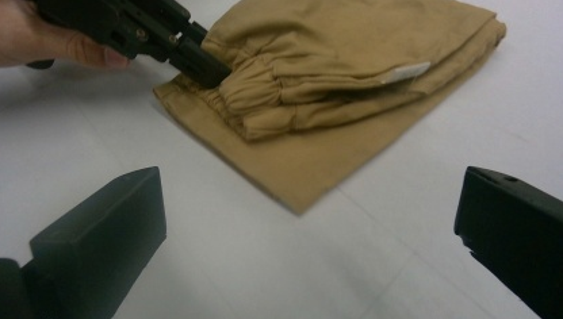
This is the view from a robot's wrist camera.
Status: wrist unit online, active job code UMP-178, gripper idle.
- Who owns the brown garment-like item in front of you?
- I can't tell that from the photo.
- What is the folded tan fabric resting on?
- The folded tan fabric is lying on a pale, smooth surface with faint lines.
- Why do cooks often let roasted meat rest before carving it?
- So it keeps more of its juices.
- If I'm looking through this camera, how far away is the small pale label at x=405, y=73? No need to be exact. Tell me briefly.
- Somewhere near 187 mm.
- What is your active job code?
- UMP-178
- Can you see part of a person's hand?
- Yes, at the upper left.
